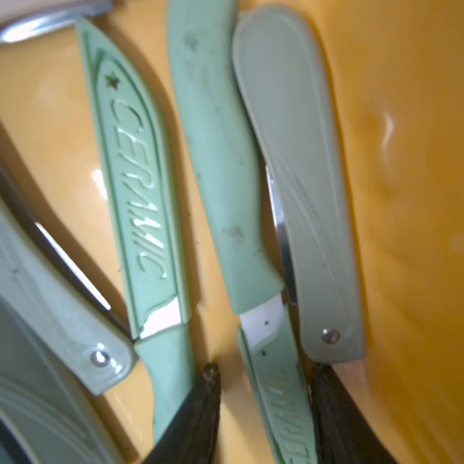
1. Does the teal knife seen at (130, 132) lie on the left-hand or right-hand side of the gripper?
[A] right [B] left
B
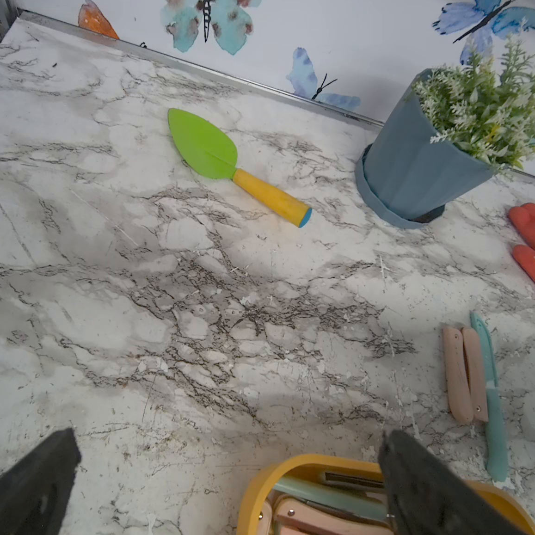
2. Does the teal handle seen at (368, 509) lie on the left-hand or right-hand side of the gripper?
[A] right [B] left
A
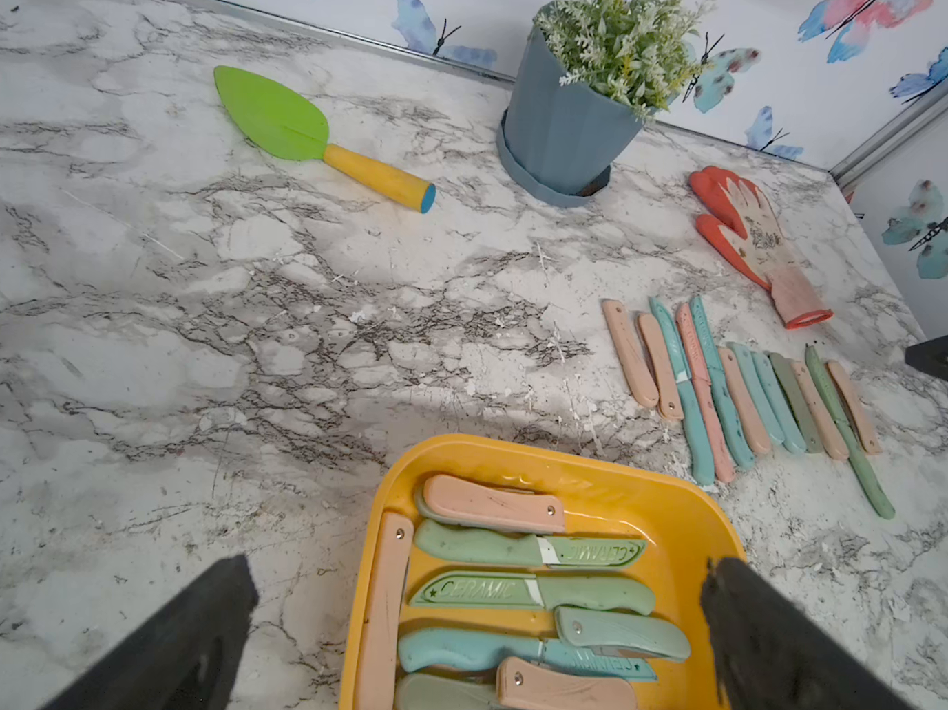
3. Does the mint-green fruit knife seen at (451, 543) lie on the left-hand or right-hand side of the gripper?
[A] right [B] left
B
